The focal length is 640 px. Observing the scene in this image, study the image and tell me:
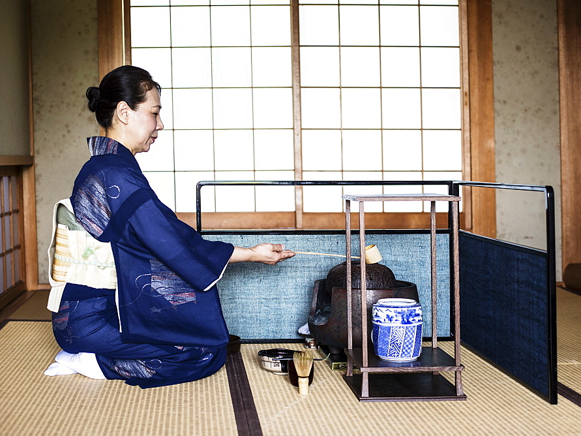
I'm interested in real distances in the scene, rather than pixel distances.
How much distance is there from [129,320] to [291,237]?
991 mm

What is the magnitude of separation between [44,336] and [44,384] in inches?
32.7

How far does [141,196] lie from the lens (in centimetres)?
249

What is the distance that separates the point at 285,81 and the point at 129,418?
3341 mm

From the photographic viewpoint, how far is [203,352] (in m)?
2.63

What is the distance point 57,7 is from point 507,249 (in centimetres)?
387

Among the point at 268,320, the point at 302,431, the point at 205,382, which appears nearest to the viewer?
the point at 302,431

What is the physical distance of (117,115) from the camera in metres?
2.66

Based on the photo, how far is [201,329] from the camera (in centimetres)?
261

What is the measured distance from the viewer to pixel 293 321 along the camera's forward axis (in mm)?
3244

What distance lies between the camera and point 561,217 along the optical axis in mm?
5065

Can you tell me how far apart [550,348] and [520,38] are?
343cm

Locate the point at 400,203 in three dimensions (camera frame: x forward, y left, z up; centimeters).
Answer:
(512, -88, 11)

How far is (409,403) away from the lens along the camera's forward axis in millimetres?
2330

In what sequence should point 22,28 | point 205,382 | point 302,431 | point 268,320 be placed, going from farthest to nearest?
point 22,28 > point 268,320 > point 205,382 > point 302,431

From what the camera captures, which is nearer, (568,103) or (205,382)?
(205,382)

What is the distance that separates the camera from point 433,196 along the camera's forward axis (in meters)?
2.36

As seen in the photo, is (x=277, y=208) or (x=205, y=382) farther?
(x=277, y=208)

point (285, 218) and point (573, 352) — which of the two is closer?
point (573, 352)

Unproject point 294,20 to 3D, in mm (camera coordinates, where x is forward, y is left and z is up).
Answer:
(4922, -30, 1513)

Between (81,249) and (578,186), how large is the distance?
3956mm

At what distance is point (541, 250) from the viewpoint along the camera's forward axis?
2368 millimetres

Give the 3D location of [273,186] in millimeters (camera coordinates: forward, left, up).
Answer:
(5003, 132, 242)
